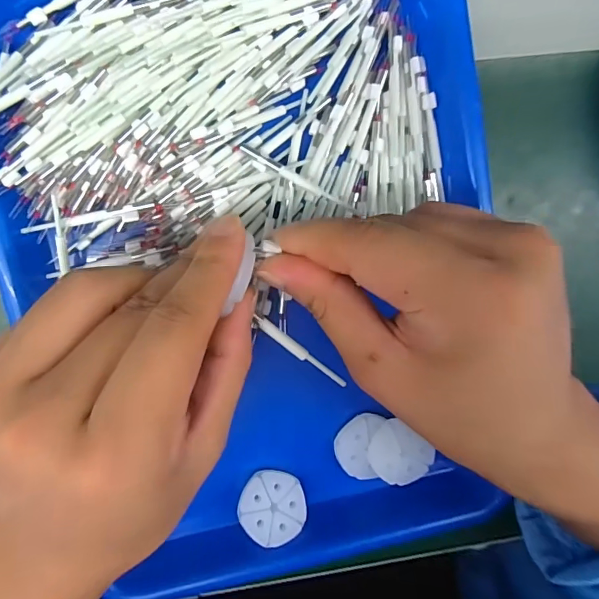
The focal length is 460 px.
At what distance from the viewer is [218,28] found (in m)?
0.21

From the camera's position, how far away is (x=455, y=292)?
0.15 m

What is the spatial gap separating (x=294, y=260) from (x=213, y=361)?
1.96 inches

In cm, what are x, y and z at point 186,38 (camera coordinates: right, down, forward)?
(-5.4, -12.6, 20.6)

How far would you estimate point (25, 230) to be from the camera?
0.21 m

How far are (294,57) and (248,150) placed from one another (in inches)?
2.10

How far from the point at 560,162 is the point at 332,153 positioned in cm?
14.3

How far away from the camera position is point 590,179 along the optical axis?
29.1cm

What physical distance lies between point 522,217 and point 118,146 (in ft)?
0.77

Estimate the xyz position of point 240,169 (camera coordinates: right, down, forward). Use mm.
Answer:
(-31, -68, 230)

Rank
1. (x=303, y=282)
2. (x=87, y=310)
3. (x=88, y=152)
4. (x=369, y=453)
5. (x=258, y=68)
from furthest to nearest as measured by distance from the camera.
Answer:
(x=369, y=453) → (x=258, y=68) → (x=88, y=152) → (x=303, y=282) → (x=87, y=310)

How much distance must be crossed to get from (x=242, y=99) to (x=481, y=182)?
13.0 cm

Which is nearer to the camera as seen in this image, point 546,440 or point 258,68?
point 546,440

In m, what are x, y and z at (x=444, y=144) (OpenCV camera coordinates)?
(0.076, -0.083, 0.249)

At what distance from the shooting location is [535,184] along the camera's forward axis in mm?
283

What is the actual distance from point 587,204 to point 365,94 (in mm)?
156

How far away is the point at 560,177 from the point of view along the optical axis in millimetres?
285

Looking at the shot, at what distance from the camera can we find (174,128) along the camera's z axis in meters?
0.21

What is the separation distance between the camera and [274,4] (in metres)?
0.22

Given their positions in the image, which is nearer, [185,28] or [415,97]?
[185,28]

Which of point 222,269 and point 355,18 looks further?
point 355,18

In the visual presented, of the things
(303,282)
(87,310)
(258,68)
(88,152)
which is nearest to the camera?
(87,310)

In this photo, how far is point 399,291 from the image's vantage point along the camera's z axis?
0.504 ft
